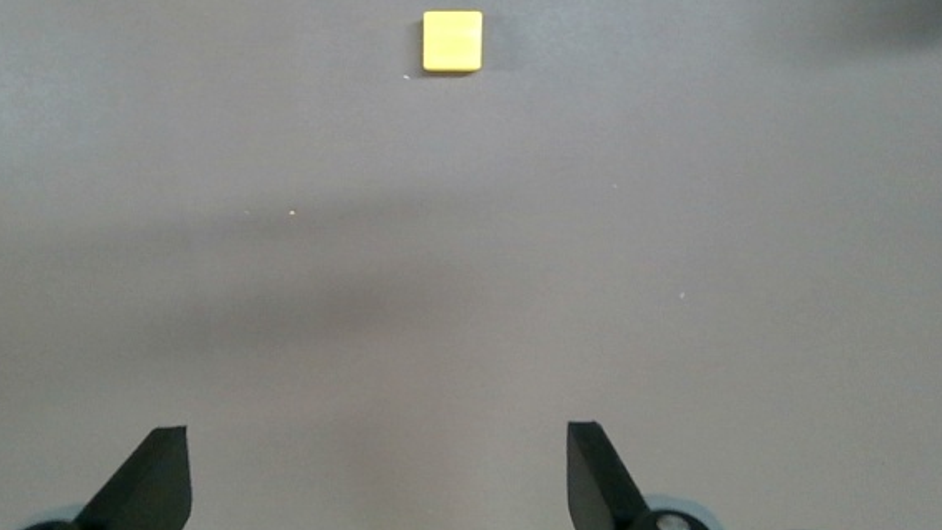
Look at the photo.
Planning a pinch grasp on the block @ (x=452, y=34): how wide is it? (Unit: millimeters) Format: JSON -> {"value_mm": 49}
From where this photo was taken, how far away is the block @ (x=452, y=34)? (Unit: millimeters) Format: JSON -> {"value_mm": 558}
